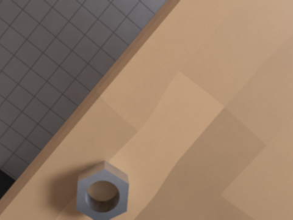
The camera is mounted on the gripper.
Q1. How far away from the viewer does the nut at column 103, row 206 sit? Use a full sentence.
A1. The scene depth at the nut at column 103, row 206 is 0.148 m.

Q2. I'd like to know which is nearer the camera: the point at column 271, row 2 or the point at column 21, row 35. Use a full sentence.
A2. Of the two, the point at column 271, row 2 and the point at column 21, row 35, the one nearest the camera is the point at column 271, row 2.

Q3. Please tell me the depth of the point at column 215, row 129 as seen from the camera. Use a full sentence.
A3. The point at column 215, row 129 appears at a camera distance of 0.153 m.

Q4. how far the point at column 241, row 150 from the point at column 87, row 109
Use a full sentence.
A4. The point at column 241, row 150 and the point at column 87, row 109 are 0.065 m apart.

Q5. depth from camera for the point at column 197, row 98
Use a full sentence.
A5. Relative to the camera, the point at column 197, row 98 sits at a depth of 0.149 m.

